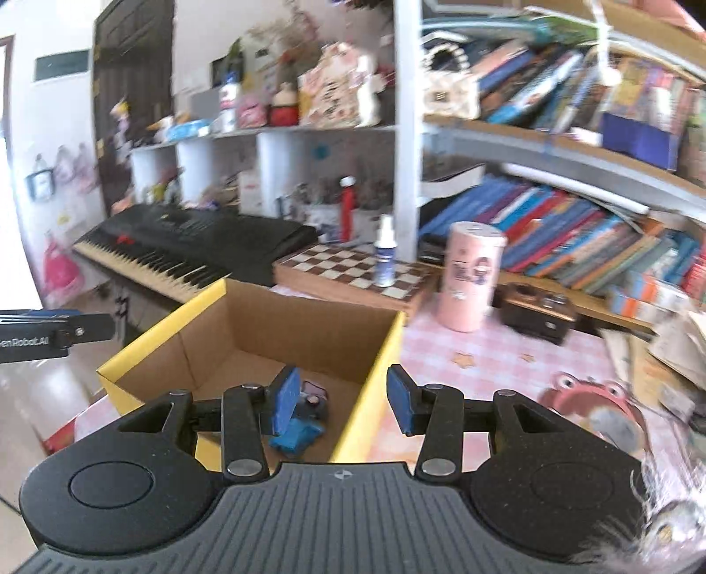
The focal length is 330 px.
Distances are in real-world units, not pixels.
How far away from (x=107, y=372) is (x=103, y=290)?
8.024ft

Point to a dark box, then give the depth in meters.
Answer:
(536,311), 0.468 meters

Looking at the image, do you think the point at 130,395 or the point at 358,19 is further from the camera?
the point at 358,19

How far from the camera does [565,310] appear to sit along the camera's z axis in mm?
458

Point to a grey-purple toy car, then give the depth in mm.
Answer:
(314, 395), 335 mm

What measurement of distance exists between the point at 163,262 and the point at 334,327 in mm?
555

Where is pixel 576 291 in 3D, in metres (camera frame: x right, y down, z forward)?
(0.477, -0.004, 0.545)

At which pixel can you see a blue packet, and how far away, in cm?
[296,434], 31.1 cm

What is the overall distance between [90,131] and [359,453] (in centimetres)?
263.8

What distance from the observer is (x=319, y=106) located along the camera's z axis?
1.909 feet

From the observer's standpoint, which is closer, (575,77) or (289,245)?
(575,77)

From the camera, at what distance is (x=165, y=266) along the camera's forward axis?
699 millimetres

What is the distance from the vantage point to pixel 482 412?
0.083m

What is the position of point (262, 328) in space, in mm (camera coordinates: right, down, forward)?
(-104, 46, 423)

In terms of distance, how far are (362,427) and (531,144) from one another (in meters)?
0.590

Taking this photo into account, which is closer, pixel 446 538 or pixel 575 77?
pixel 446 538

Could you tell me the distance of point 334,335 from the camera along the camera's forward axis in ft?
1.257

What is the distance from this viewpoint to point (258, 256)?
0.674 metres

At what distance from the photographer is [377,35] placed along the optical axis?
612 millimetres

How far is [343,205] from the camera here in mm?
674

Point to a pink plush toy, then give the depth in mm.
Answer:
(591, 402), 344 mm
